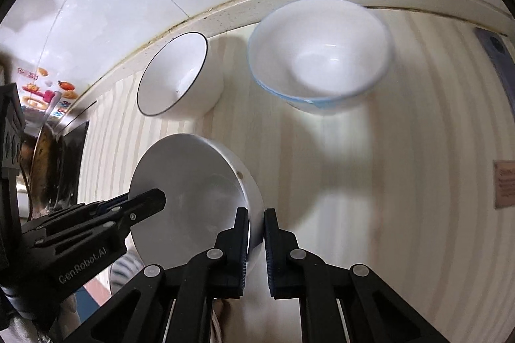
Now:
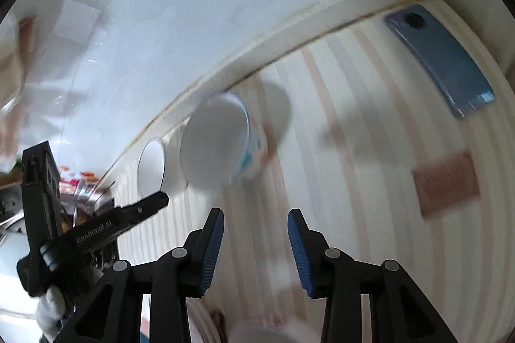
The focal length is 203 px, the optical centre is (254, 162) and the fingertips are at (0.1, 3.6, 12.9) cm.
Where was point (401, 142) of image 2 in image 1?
[489, 135]
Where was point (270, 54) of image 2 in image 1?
out of view
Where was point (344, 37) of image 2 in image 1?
[445, 25]
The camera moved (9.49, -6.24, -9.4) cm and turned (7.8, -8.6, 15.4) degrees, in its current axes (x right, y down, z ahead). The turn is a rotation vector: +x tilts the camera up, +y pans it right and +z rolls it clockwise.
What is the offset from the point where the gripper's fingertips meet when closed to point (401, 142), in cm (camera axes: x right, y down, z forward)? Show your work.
In image 1: (489, 135)
Lens distortion: too large to triangulate
Estimated depth ≈ 16.0 cm
Right of the camera ≈ 14.4 cm
Down from the camera ≈ -1.9 cm
Offset = (right, down, depth) - fingertips = (14.4, -1.9, 16.0) - (0.1, 3.6, 12.9) = (14.3, -5.5, 3.1) cm
Is that point where the fingertips would close? no
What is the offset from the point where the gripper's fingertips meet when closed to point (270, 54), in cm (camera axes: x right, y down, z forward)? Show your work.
In image 1: out of view, so can't triangulate
Estimated depth ≈ 26.0 cm
Right of the camera ≈ 2.2 cm
Down from the camera ≈ -15.4 cm
Offset = (right, down, depth) - fingertips = (2.2, -15.4, 26.0) - (0.1, 3.6, 12.9) = (2.1, -19.0, 13.1) cm
Is that point where the fingertips would close? no
